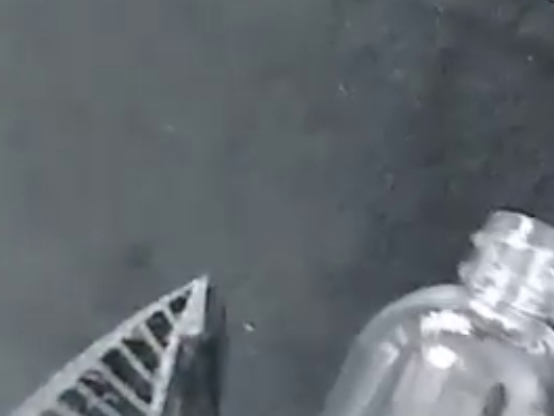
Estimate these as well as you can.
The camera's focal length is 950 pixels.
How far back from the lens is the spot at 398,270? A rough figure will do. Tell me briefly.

Estimated at 20 cm.

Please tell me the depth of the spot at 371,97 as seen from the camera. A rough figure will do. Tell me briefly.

Its depth is about 22 cm.

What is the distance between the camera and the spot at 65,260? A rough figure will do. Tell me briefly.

About 24 cm from the camera.

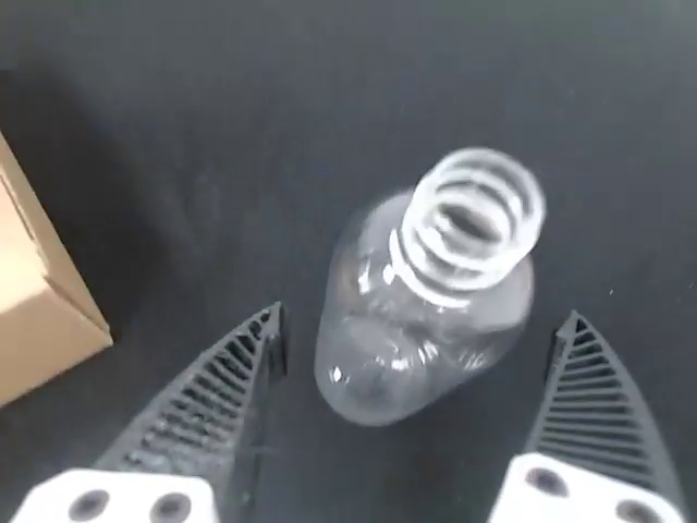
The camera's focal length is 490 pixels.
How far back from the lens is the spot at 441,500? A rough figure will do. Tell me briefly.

Estimated at 16 cm.

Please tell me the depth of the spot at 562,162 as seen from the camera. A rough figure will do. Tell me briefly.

Its depth is about 21 cm.

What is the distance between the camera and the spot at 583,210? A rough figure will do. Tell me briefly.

About 21 cm from the camera.

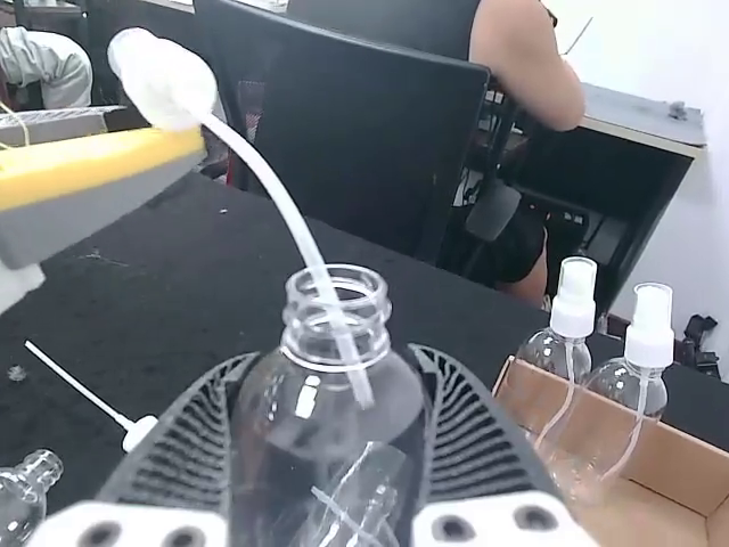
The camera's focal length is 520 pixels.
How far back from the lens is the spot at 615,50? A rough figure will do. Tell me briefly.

Estimated at 149 cm.

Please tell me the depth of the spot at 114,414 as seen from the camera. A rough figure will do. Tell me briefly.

Its depth is about 35 cm.

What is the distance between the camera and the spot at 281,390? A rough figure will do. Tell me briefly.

About 11 cm from the camera.

